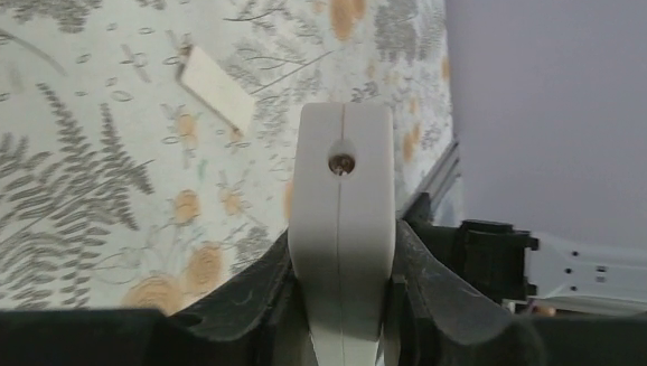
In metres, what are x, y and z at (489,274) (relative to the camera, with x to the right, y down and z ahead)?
(0.172, 0.095, 0.489)

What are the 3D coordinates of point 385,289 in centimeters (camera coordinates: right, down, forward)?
(1.4, 2.3, 10.5)

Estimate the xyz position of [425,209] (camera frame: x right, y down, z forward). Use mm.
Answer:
(139, 36, 642)

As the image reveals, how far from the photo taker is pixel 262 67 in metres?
0.32

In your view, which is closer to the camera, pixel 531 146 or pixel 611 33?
pixel 611 33

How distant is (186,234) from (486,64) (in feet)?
2.05

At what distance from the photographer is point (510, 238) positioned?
47.9 centimetres

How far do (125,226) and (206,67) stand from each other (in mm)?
96

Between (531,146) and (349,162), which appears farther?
(531,146)

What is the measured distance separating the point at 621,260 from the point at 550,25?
0.40 m

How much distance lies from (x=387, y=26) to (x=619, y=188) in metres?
0.49

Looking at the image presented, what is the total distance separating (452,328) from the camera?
0.07m

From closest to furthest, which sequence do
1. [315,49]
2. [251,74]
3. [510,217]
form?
[251,74] < [315,49] < [510,217]

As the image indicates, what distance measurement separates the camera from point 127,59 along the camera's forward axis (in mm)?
228

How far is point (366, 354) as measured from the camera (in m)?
0.14

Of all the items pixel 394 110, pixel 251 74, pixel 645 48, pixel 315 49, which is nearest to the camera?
pixel 251 74

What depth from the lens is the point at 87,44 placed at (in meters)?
0.21

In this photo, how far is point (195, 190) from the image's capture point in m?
0.27

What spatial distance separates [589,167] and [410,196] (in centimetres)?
34.2

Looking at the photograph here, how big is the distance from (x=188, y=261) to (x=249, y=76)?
0.12 m

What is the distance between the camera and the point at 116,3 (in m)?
0.22

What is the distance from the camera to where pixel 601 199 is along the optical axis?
748mm

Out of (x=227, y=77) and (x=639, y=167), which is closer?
(x=227, y=77)
